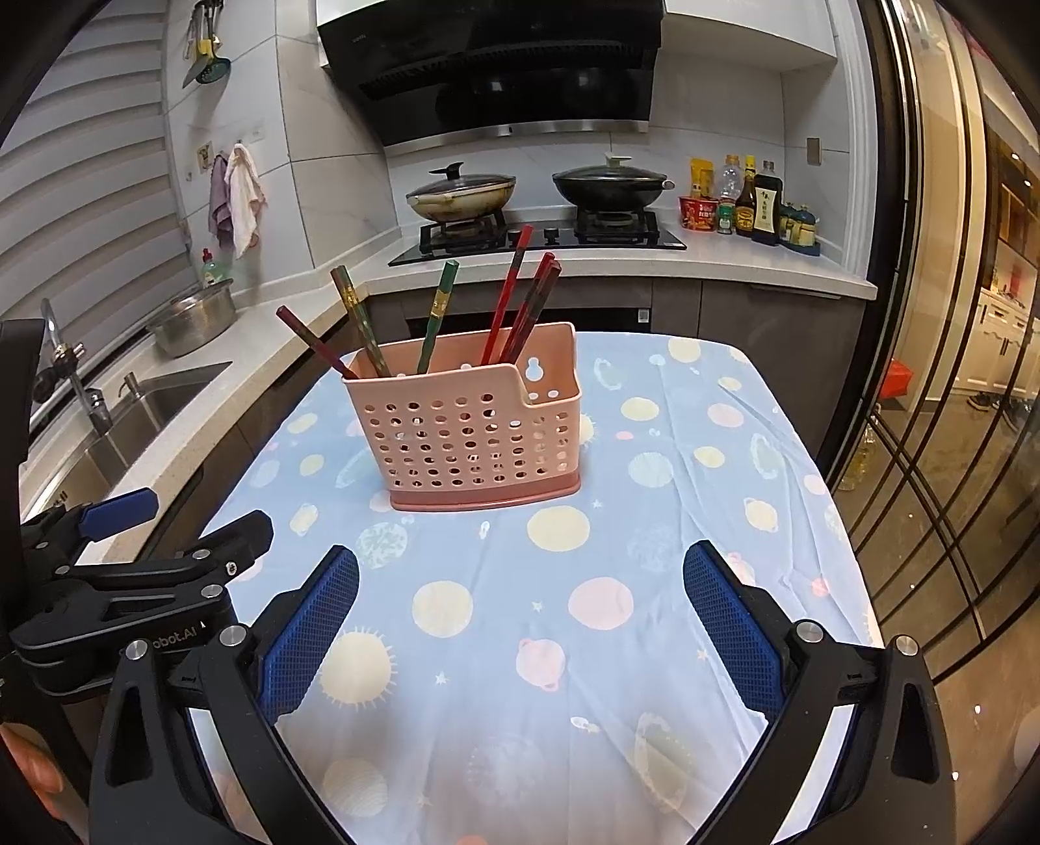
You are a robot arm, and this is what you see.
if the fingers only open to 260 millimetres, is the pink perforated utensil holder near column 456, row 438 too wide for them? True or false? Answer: false
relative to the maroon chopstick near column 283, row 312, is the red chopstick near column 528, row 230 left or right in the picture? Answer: right
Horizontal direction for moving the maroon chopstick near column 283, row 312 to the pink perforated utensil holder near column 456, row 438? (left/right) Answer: right
